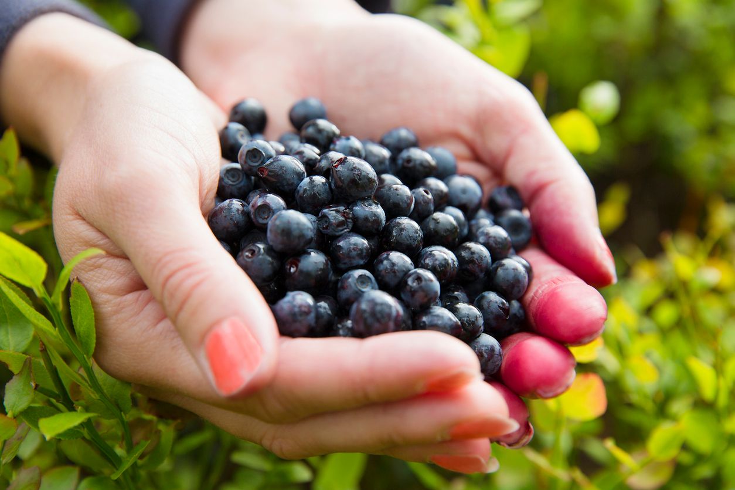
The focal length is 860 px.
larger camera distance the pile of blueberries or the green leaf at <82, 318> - the pile of blueberries
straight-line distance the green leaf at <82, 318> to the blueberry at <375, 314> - 4.8 centimetres
